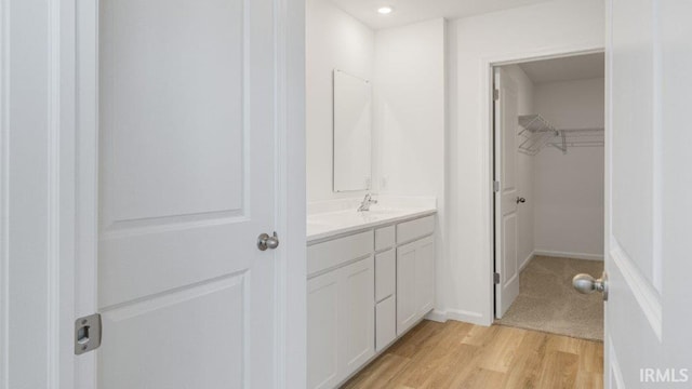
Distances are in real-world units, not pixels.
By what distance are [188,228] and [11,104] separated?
0.54m

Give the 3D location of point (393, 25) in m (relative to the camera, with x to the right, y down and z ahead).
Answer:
(0.40, -1.43, 3.59)

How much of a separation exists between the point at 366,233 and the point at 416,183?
4.15ft

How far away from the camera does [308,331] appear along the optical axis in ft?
6.55

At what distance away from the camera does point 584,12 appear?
9.88 ft

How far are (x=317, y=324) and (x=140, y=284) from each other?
3.72ft

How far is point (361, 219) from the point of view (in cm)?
268

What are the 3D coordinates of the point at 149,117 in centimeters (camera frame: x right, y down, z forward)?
(-50, -20, 109)

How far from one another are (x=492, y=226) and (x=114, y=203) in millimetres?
3010

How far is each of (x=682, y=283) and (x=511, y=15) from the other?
11.1 ft

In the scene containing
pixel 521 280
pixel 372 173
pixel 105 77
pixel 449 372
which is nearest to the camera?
pixel 105 77

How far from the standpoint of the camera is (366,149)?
142 inches

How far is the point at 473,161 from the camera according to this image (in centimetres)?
343

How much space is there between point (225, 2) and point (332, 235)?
3.89 feet

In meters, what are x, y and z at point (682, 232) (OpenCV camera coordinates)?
(0.30, 0.03, 0.38)

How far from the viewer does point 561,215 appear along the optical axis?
19.4 feet

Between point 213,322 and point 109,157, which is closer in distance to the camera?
point 109,157

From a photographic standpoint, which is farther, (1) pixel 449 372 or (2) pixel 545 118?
(2) pixel 545 118

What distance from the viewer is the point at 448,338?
10.2 feet

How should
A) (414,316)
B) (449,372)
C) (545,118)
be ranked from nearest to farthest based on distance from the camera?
(449,372), (414,316), (545,118)

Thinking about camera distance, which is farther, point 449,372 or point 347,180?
point 347,180

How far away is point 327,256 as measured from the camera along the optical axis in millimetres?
2111

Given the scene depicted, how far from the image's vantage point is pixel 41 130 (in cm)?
78
